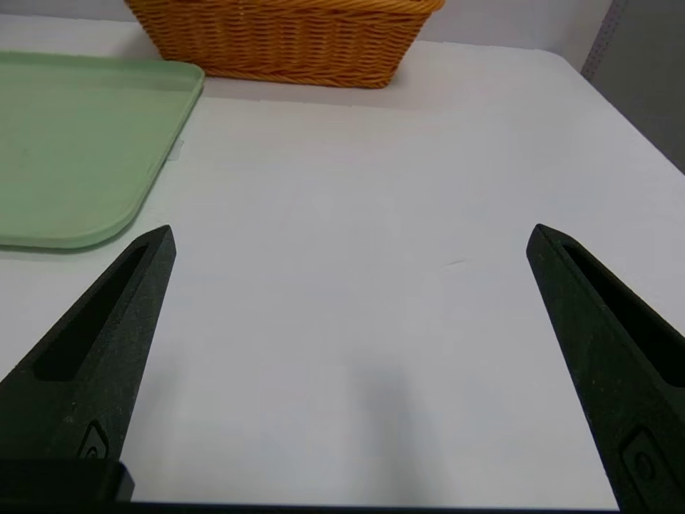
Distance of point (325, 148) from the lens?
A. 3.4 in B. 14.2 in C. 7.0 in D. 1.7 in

B

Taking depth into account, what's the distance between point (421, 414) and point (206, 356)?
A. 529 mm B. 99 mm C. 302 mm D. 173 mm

B

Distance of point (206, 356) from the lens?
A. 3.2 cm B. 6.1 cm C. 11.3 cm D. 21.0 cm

D

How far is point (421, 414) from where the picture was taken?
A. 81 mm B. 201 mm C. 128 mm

B

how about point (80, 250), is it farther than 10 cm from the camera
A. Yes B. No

A

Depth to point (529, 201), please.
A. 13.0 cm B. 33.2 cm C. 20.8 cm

B

